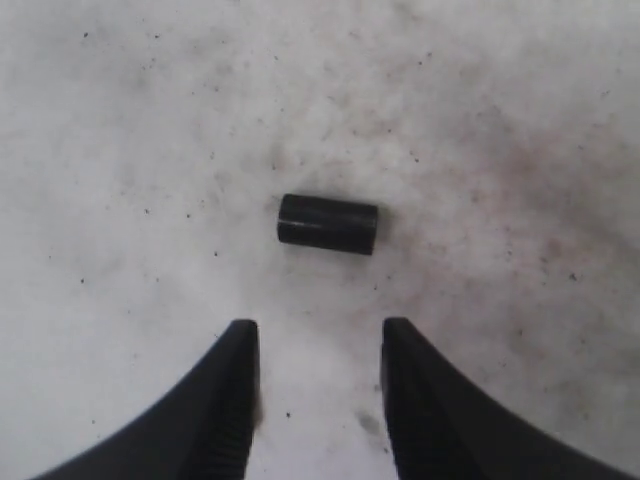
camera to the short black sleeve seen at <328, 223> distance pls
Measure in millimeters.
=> The camera is 164 mm from the short black sleeve seen at <328, 223>.
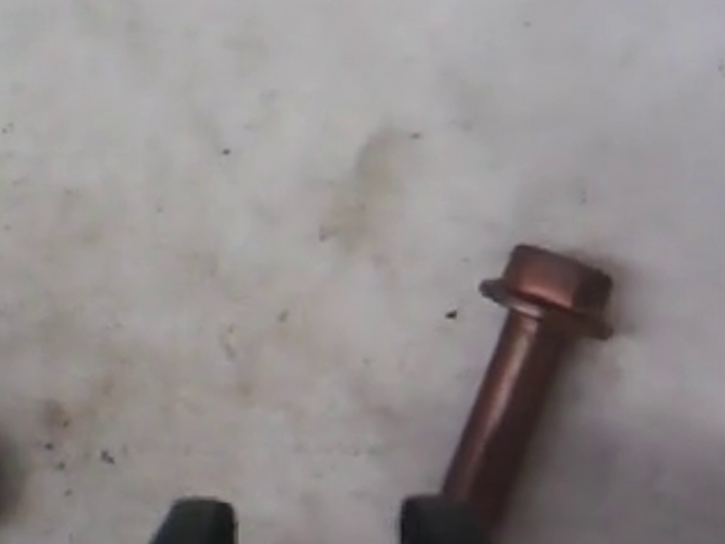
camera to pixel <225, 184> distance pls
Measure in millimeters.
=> The camera is 189 mm from pixel <225, 184>.
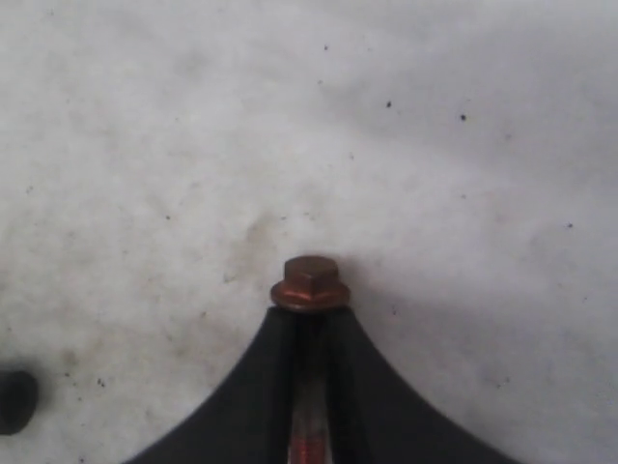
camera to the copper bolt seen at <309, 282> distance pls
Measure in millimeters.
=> The camera is 111 mm from the copper bolt seen at <309, 282>.
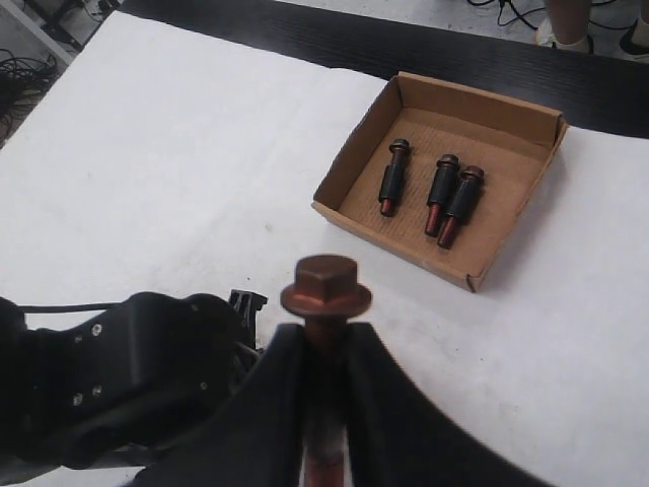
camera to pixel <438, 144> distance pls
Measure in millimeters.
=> The camera is 458 mm from pixel <438, 144>.
